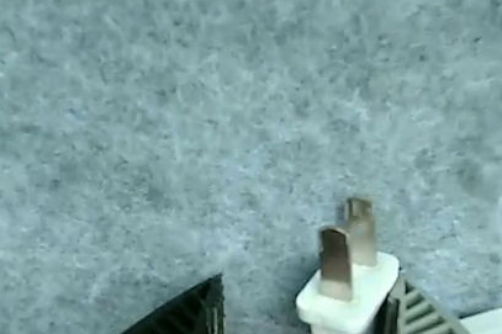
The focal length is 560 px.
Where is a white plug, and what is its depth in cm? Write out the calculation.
Position in the image: (342, 298)
Opposite edges: (298, 298), (375, 318)
Apparent size = √((375 − 298)² + (318 − 298)²) = 80 px
Actual size ≈ 1.6 cm
Distance from the camera = focal length × actual size / apparent size = 560 × 1.6 / 80 = 11.2 cm
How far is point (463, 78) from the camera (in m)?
0.12
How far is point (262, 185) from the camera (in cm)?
13.6
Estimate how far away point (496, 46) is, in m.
0.12
